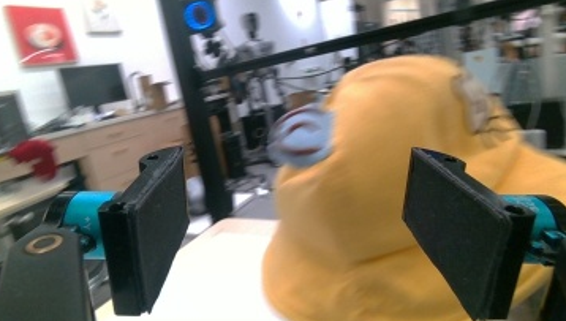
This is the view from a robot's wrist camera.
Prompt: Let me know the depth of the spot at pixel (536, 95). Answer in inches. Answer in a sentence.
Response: Relative to the camera, the spot at pixel (536, 95) sits at a depth of 117.3 inches.

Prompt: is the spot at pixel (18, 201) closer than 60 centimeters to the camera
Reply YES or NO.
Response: NO

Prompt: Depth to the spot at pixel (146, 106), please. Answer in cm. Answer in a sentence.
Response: The spot at pixel (146, 106) has a depth from the camera of 343.1 centimeters.

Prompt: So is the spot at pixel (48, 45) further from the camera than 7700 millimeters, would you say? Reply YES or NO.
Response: NO

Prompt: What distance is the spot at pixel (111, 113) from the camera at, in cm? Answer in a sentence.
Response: The distance between the lens and the spot at pixel (111, 113) is 331.6 centimeters.

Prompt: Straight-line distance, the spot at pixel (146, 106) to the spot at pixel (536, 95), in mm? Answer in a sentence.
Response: Between the spot at pixel (146, 106) and the spot at pixel (536, 95), the distance is 3559 millimeters.

